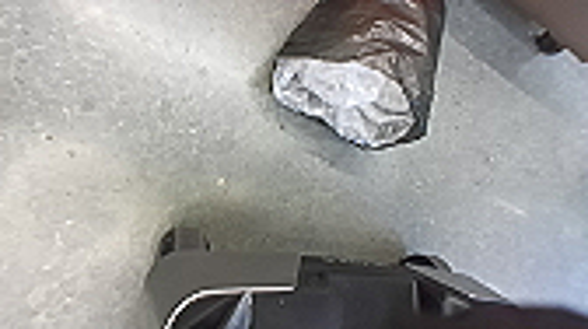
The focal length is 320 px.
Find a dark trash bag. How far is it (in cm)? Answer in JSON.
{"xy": [376, 40], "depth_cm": 51.8}
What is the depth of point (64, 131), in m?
0.546
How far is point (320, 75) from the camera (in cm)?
59.1
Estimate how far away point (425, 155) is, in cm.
88.5
